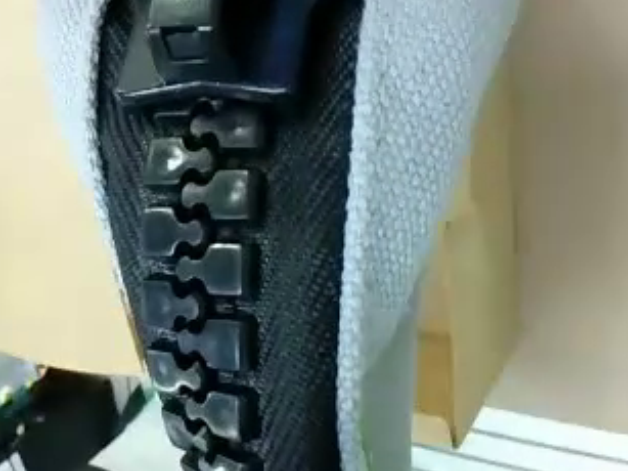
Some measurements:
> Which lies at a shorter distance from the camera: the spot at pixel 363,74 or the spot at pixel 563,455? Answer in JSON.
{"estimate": "spot at pixel 363,74"}
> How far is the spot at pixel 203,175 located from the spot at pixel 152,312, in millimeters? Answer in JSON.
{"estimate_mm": 16}
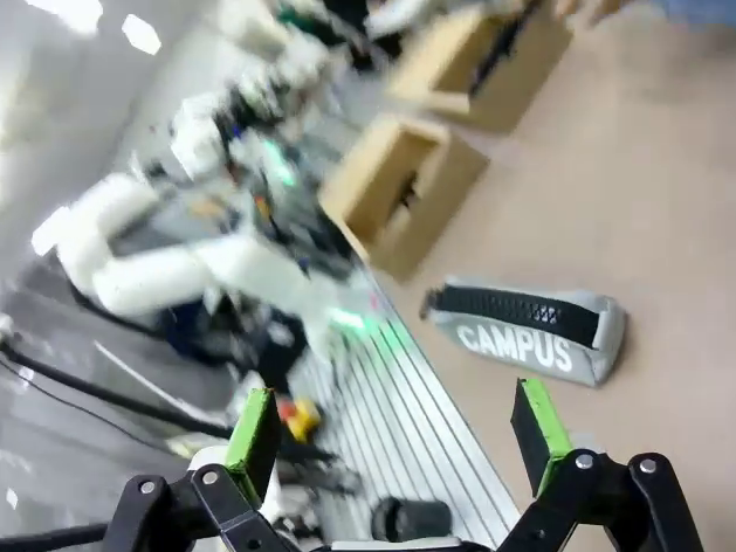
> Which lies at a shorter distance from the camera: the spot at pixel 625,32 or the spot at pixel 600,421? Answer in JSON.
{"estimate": "spot at pixel 600,421"}
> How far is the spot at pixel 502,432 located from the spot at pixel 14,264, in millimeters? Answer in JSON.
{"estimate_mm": 4137}
